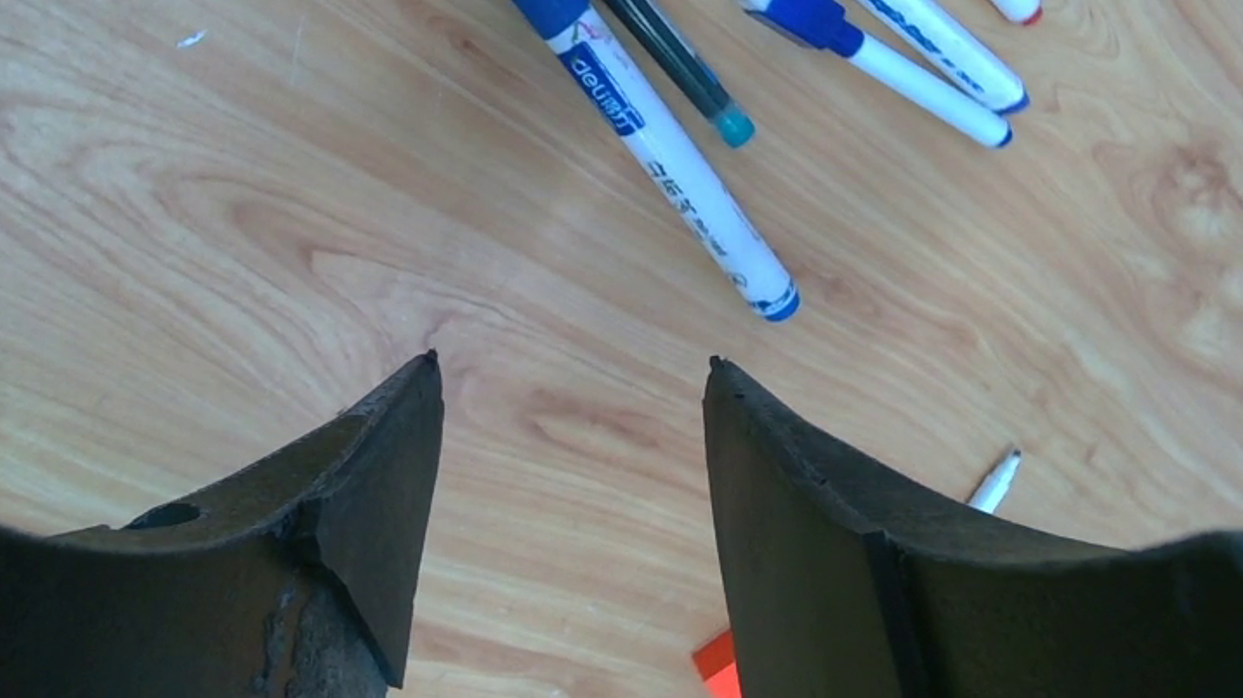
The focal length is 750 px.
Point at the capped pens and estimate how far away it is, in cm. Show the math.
Pixel: (648, 144)
Edge pixels: (615, 132), (658, 98)
Span in the image = √((658 − 615)² + (132 − 98)²) = 55 px
Real span ≈ 1.4 cm
Depth = focal length × real span / span in the image = 750 × 1.4 / 55 = 19.1 cm
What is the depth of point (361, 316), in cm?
20.8
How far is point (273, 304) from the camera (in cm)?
20.0
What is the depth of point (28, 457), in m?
0.195
